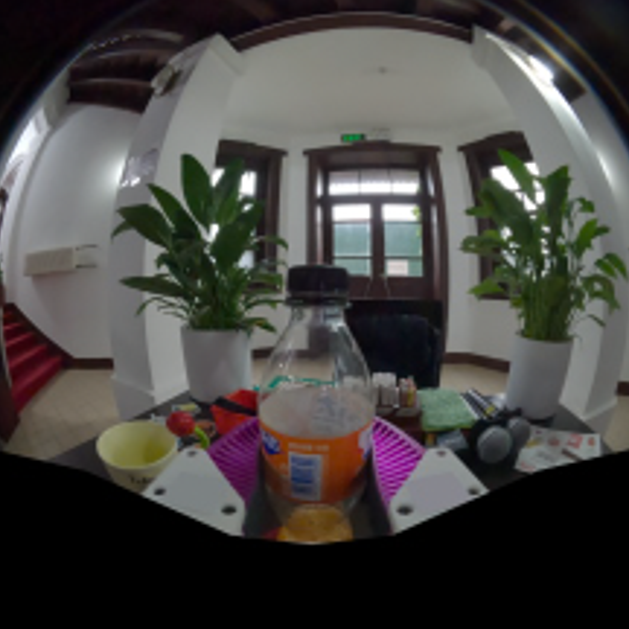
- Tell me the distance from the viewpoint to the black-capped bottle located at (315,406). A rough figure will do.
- 0.1 meters
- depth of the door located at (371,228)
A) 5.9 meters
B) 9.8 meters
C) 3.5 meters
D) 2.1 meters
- C)
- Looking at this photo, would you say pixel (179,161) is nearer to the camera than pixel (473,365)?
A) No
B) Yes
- B)
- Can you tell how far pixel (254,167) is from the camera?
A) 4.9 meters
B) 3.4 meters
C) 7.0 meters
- B)
